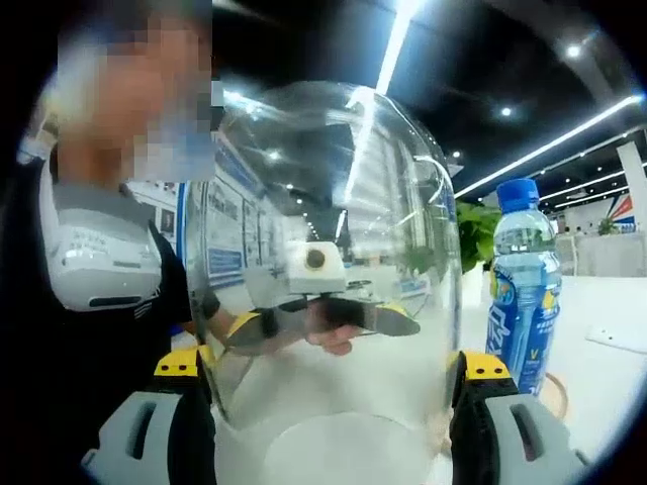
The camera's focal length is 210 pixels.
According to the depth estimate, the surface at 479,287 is 0.5 meters from the camera.
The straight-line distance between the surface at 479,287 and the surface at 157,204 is 2.0 meters.
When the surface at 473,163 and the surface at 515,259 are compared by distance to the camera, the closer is the surface at 515,259.
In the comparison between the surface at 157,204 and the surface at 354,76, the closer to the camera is the surface at 157,204.
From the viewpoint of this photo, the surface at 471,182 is 3.8 meters away.
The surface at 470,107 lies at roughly 2.0 meters from the camera.
